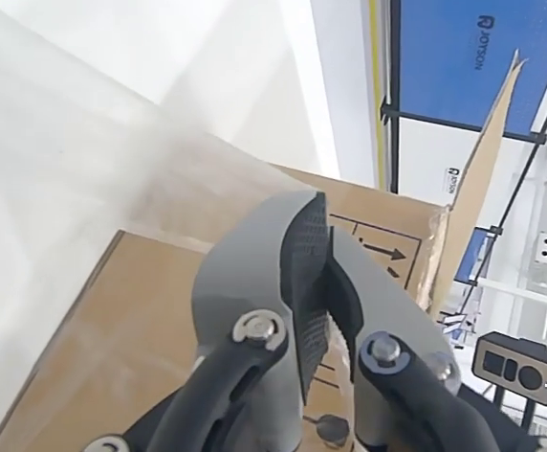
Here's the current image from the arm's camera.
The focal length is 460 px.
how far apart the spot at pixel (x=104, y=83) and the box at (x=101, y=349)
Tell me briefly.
Straight line: 126 mm.
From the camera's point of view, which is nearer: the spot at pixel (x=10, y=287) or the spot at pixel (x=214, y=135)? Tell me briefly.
The spot at pixel (x=10, y=287).
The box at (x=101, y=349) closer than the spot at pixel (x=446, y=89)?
yep
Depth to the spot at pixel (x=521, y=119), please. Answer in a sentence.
It's 2828 mm away.
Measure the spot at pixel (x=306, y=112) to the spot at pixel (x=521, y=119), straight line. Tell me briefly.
About 2933 mm.
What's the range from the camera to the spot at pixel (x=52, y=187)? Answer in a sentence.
The depth is 211 mm.
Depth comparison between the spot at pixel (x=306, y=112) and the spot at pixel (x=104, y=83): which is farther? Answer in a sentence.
It's the spot at pixel (x=306, y=112).
